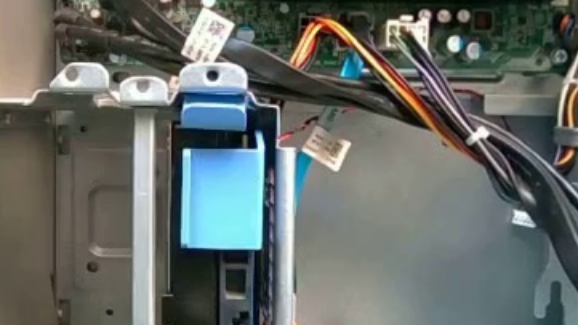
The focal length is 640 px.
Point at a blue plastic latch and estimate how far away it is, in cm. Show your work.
Position in the image: (221, 180)
Endpoints: (221, 248), (224, 149)
Size in the image = √((224 − 221)² + (248 − 149)²) = 99 px
Real size ≈ 2.6 cm
Distance from the camera = focal length × real size / size in the image = 640 × 2.6 / 99 = 16.8 cm
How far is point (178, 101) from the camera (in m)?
0.166
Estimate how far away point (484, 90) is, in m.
0.311
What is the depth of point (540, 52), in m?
0.301
